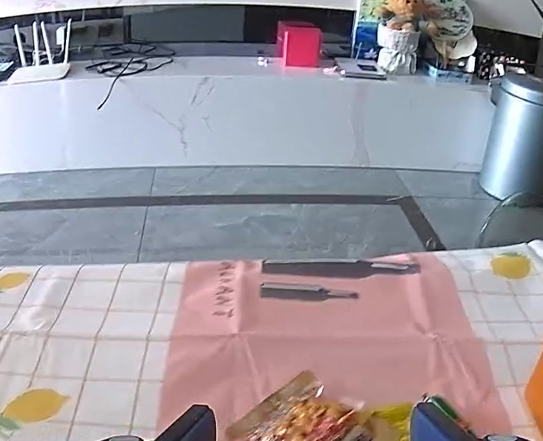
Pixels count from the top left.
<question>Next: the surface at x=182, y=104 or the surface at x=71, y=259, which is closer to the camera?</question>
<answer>the surface at x=71, y=259</answer>
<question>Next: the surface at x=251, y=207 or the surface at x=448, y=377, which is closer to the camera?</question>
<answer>the surface at x=448, y=377</answer>
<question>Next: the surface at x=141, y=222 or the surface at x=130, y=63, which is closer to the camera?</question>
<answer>the surface at x=141, y=222</answer>
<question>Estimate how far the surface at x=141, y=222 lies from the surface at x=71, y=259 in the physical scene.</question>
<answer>23 centimeters</answer>
